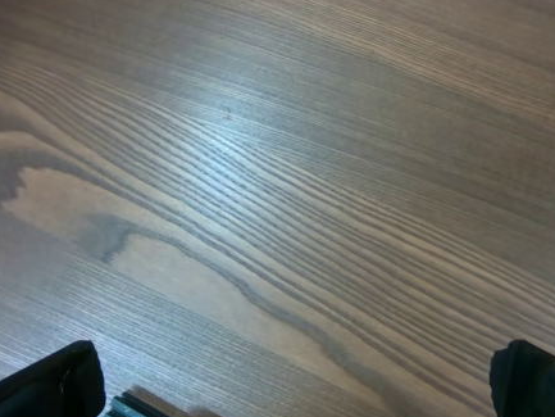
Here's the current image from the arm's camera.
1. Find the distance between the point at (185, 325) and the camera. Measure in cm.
35.8 cm
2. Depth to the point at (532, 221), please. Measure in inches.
12.9 in
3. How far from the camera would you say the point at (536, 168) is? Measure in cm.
33.6 cm
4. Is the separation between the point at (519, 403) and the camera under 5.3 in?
yes
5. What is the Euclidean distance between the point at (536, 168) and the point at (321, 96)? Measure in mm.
195 mm
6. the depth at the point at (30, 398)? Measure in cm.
7.4 cm
